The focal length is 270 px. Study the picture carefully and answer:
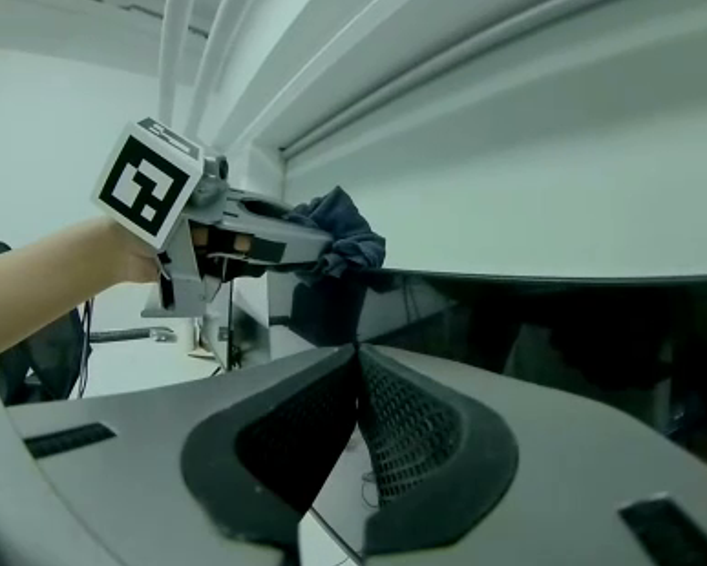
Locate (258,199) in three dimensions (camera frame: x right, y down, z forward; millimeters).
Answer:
(-94, -78, 252)

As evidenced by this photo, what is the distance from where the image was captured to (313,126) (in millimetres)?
1116

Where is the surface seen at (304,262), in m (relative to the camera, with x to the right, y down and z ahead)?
(-0.044, -0.018, 0.245)

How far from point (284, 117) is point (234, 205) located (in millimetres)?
1054

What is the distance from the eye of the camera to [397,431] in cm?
9.4

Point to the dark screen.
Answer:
[656,353]

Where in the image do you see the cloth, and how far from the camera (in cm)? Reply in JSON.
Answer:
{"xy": [340, 232], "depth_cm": 25.2}

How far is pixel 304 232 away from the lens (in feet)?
0.760

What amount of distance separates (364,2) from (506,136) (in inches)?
24.72

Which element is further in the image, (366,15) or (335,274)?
(366,15)

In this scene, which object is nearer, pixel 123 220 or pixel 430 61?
pixel 123 220

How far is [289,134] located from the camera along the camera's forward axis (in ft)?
3.949

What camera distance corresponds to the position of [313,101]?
0.891 meters

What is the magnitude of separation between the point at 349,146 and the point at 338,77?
272 millimetres

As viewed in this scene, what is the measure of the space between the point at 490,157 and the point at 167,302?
642 mm

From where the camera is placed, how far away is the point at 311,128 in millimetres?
1130

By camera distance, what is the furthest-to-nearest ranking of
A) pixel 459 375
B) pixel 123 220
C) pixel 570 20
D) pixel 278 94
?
1. pixel 278 94
2. pixel 570 20
3. pixel 123 220
4. pixel 459 375

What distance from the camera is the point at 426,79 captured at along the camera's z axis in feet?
2.111

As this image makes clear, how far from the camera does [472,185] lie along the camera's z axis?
58.3cm
